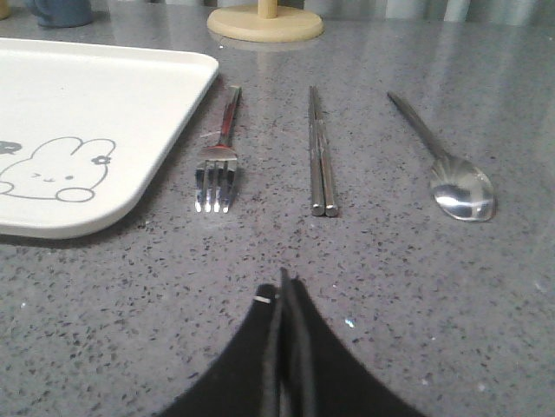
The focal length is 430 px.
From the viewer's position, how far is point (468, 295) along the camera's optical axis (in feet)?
0.618

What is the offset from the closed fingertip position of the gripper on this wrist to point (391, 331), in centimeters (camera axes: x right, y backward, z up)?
(4.3, -5.4, -2.1)

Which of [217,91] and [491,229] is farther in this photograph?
[217,91]

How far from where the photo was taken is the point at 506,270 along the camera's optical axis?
0.663ft

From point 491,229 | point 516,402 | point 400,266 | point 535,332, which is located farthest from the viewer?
point 491,229

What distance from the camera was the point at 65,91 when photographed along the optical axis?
35.0 centimetres

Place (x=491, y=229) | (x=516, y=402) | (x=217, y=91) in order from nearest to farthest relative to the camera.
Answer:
(x=516, y=402)
(x=491, y=229)
(x=217, y=91)

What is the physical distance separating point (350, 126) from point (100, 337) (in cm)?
22.9

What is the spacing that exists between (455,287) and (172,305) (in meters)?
0.124

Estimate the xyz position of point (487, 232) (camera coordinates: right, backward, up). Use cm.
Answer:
(11.2, -22.6, -1.8)

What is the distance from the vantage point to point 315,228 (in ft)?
0.729

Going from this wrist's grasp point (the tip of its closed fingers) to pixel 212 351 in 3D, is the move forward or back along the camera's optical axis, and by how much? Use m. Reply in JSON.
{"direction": "forward", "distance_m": 0.044}

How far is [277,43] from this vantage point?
0.498 meters

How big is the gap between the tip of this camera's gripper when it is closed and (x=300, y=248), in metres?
0.093

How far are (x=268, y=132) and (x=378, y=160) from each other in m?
0.082

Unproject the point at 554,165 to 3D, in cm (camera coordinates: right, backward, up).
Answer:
(18.5, -28.5, 2.2)

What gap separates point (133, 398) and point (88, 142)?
190 millimetres

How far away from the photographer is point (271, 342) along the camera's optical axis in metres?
0.084

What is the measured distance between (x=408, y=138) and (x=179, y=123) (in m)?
0.162

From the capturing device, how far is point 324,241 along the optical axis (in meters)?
0.215

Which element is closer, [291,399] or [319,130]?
[291,399]

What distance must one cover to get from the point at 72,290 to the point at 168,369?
0.059 meters

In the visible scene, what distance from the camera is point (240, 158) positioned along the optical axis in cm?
27.9

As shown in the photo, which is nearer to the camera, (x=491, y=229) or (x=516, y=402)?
(x=516, y=402)

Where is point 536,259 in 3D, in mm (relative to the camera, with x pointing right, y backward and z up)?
(127, -210, -30)

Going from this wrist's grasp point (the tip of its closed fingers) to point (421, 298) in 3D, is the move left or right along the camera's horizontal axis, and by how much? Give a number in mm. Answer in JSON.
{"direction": "right", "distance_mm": 60}

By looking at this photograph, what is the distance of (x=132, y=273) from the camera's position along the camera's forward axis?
0.192m
